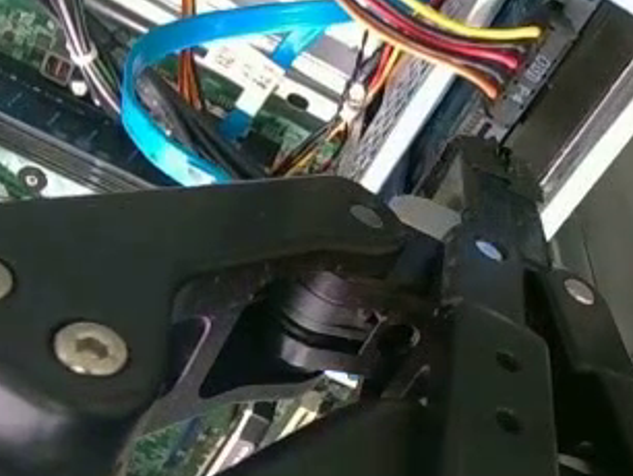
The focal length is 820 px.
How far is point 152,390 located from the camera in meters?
0.07

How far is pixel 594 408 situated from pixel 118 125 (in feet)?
0.88

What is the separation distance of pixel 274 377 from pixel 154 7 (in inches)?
9.81

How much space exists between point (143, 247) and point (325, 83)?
0.830ft

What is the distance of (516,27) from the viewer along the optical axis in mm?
162

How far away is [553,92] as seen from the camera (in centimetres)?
17.0

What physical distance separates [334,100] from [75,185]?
0.12m

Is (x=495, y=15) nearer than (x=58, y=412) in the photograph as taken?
No

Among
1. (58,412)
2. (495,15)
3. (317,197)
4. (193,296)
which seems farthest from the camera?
(495,15)

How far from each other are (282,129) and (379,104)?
0.321 ft

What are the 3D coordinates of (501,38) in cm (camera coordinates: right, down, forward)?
(3.7, -4.0, 16.2)

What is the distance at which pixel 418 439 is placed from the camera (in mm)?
81

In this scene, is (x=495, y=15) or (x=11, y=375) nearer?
(x=11, y=375)

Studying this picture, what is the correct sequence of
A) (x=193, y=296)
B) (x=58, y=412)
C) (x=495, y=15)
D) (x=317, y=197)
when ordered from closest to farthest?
(x=58, y=412)
(x=193, y=296)
(x=317, y=197)
(x=495, y=15)

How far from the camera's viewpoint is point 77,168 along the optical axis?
335mm

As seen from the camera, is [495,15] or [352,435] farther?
[495,15]

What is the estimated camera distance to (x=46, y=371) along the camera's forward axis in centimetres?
6.9

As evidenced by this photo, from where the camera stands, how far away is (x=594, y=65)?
16.5 centimetres

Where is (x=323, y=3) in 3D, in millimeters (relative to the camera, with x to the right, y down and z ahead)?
(2, -61, 213)

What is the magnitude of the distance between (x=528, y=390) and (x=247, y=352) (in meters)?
0.04

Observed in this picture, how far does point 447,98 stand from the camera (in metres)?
0.18

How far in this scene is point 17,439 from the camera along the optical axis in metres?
0.07

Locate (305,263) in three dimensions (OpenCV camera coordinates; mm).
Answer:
(-1, 3, 103)
